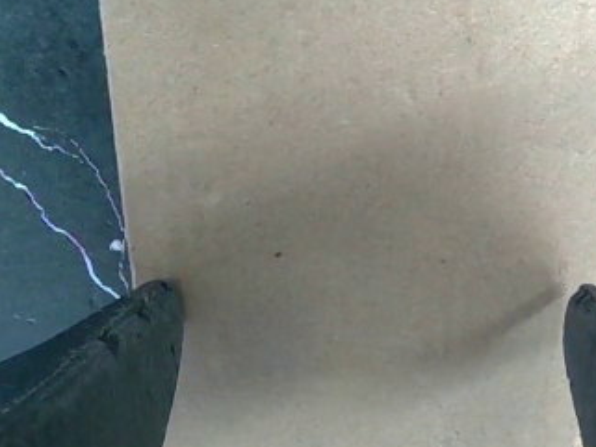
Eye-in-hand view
The picture puts the point at (218,136) at a depth of 13.6 cm.
In camera coordinates, the point at (375,412) has a depth of 16.5 cm.
The point at (372,377) appears at a camera distance of 16.1 cm.
The direct distance between the point at (372,377) and the point at (184,427) works out to 3.9 cm.
From where the picture was taken, the point at (184,427) is about 16.4 cm away.
The depth of the point at (559,153) is 13.9 cm.
